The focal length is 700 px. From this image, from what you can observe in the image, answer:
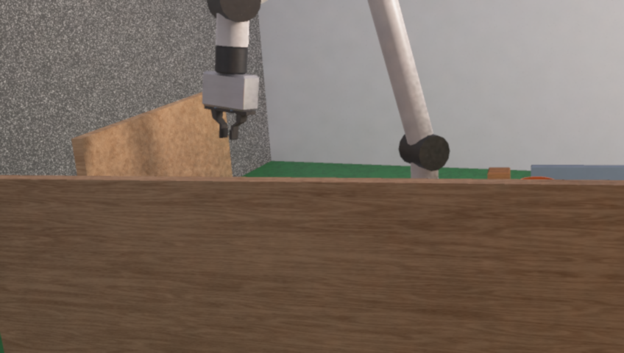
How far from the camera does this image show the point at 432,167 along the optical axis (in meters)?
1.285

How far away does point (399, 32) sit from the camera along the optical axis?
121.2 cm

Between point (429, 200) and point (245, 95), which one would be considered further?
point (245, 95)

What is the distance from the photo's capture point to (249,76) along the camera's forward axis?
1105 mm

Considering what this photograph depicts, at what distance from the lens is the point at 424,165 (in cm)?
127.7

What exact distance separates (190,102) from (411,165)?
0.547 metres

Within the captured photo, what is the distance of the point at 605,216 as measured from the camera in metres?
0.745

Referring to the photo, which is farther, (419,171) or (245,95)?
(419,171)

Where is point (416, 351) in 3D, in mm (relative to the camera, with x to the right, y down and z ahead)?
(127, 212, 851)

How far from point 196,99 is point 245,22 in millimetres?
532

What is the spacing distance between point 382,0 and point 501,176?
4.966 feet

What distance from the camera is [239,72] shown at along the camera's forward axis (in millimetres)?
1108

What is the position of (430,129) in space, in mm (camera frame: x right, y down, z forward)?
(218, -87, 1284)

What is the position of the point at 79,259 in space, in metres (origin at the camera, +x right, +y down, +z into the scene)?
(-0.318, 0.114, 0.961)

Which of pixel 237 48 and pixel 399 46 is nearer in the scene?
pixel 237 48

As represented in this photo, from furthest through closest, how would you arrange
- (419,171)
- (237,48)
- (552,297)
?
1. (419,171)
2. (237,48)
3. (552,297)

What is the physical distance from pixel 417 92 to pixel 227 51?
0.359m

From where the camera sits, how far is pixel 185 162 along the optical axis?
1555 mm

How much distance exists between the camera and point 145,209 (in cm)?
90.9

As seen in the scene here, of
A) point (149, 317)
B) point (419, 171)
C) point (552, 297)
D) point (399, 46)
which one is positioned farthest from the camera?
point (419, 171)

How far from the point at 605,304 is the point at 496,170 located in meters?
1.857

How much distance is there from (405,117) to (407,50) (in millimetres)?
122

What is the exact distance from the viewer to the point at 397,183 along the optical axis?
80.1 centimetres
